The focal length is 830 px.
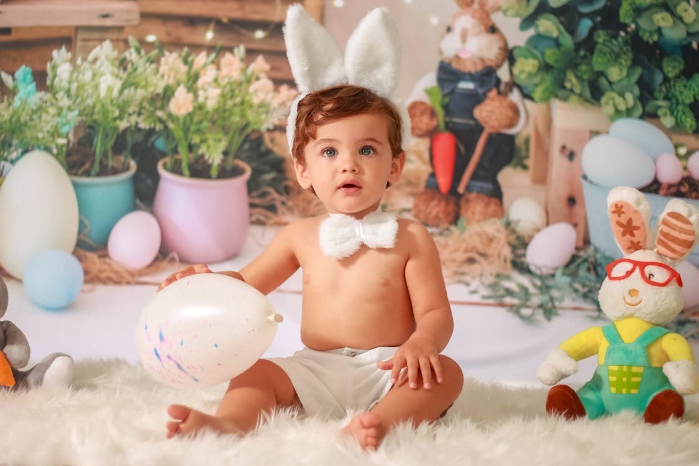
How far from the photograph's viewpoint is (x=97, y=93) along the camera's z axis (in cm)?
243

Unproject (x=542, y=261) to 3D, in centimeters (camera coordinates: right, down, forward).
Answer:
(55, 8, 238)

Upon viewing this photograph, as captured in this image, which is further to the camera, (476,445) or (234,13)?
(234,13)

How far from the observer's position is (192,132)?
246 centimetres

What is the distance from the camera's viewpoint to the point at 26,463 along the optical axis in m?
1.18

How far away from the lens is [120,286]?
241 cm

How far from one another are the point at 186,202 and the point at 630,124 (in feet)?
4.17

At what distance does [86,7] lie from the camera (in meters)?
2.45

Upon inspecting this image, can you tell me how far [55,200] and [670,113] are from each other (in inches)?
68.1

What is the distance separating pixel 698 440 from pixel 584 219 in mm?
1141

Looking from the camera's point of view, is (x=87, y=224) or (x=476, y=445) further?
(x=87, y=224)

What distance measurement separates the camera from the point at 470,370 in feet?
6.97

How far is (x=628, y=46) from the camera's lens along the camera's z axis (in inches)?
90.6

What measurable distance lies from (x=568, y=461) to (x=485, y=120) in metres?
1.39

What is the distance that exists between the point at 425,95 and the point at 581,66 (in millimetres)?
446

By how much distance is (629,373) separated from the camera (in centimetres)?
151

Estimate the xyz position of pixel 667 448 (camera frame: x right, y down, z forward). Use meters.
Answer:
(0.50, 0.34, 1.30)

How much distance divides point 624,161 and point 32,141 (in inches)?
65.6

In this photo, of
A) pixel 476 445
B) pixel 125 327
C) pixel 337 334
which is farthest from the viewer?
pixel 125 327

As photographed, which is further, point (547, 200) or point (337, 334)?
point (547, 200)

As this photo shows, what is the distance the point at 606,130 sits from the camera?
2.40 metres

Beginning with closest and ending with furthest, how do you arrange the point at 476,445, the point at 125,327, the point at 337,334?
1. the point at 476,445
2. the point at 337,334
3. the point at 125,327

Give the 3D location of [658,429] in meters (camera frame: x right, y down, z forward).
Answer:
(0.52, 0.33, 1.39)
